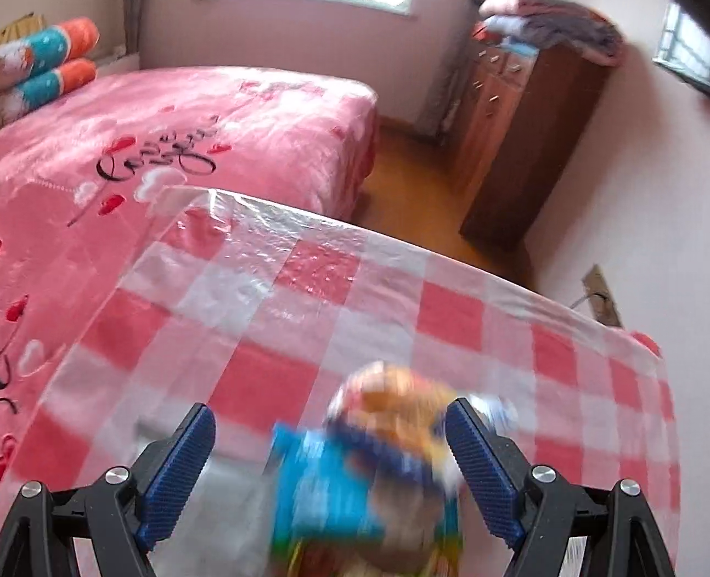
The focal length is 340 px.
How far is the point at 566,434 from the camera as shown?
0.709 ft

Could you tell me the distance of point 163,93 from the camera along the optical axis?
0.869m

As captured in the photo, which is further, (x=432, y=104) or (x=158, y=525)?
(x=432, y=104)

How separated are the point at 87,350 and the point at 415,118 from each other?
7.807ft

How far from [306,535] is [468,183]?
154.8cm

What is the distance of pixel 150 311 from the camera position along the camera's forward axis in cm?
21.2

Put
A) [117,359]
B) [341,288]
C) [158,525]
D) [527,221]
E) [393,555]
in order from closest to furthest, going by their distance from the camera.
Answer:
[158,525], [393,555], [117,359], [341,288], [527,221]

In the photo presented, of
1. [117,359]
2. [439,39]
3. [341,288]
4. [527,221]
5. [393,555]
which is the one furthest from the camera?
[439,39]

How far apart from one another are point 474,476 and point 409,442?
6.9cm

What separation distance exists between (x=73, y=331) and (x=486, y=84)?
1771 millimetres

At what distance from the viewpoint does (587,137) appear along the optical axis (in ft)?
3.198

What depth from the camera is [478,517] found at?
166mm

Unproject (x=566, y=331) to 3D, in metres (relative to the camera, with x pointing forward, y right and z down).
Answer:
(0.291, 0.215, 0.038)

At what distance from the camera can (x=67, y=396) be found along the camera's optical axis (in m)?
0.154

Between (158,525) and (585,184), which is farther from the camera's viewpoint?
(585,184)

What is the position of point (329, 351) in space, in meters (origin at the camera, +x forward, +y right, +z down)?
(0.225, -0.017, 0.042)

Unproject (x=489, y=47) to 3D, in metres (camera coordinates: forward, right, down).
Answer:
(1.307, 0.711, -1.251)

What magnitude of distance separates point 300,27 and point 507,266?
1.938 meters

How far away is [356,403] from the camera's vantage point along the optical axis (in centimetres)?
16.4

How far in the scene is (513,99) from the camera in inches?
40.75

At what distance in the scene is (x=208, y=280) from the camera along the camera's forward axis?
0.241 metres

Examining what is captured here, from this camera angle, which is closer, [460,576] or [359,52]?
[460,576]

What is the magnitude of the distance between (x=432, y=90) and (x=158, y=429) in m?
2.317
